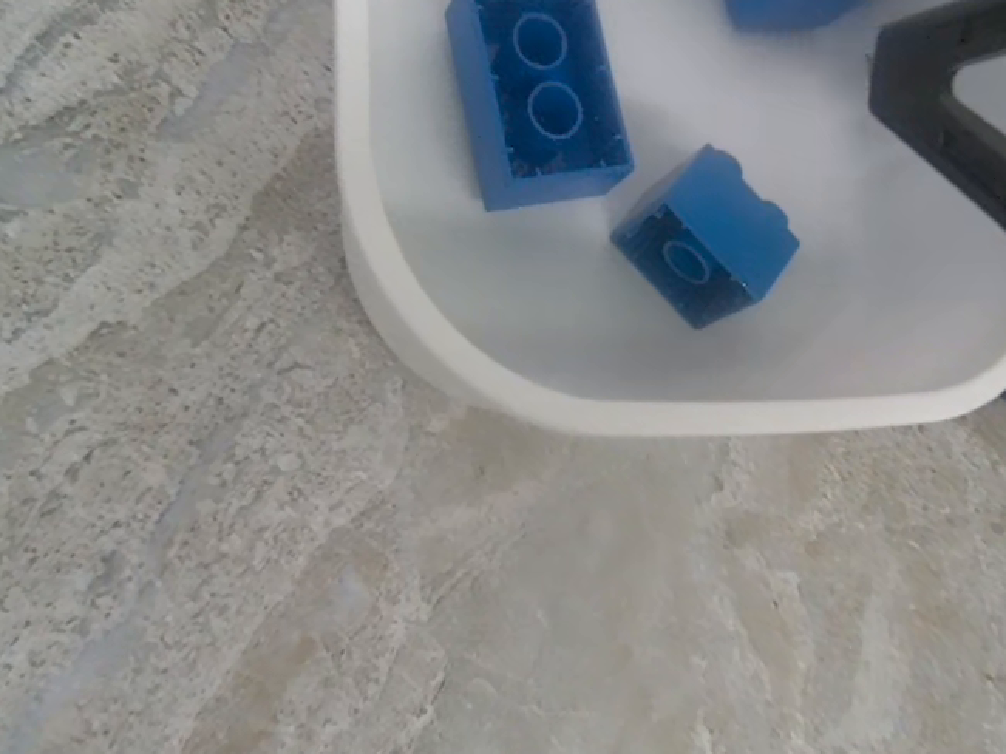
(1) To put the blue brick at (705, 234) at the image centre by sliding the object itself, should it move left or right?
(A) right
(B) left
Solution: (B) left
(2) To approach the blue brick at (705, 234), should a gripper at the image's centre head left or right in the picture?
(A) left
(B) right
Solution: (B) right
